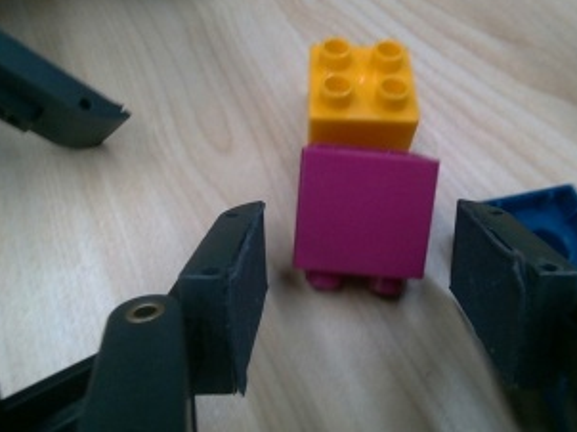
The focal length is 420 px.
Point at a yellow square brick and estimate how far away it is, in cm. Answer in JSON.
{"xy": [363, 111], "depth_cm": 11.8}
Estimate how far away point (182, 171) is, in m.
0.127
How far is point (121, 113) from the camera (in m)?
0.116
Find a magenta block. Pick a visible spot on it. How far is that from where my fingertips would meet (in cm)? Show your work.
Where the fingertips would meet: pixel (358, 227), depth ≈ 11.2 cm
Magenta block: pixel (367, 188), depth ≈ 9.9 cm
Ahead = object depth - fingertip depth = 9.9 - 11.2 = -1.3 cm
Right of the fingertips ≈ 0.1 cm
Down from the fingertips ≈ -1.0 cm
Straight-line distance = √(ahead² + right² + down²) = √((-1.3)² + 0.1² + (-1.0)²) = 1.6 cm
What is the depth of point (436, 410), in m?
0.095
